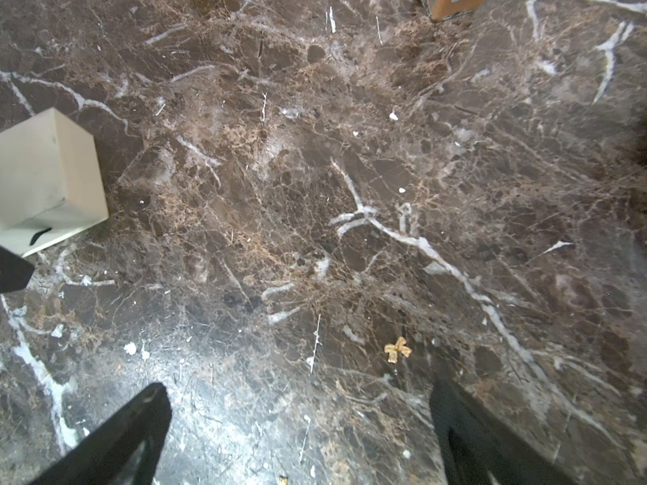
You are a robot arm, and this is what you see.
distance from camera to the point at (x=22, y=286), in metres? About 0.146 metres.
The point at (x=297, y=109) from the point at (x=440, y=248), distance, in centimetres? About 14.8 centimetres.
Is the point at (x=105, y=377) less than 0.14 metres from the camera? No.
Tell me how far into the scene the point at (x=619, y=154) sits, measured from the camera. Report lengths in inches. About 7.9 inches.
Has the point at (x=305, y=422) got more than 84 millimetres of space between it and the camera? Yes.
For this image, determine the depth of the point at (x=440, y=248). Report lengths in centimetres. About 19.2 centimetres.
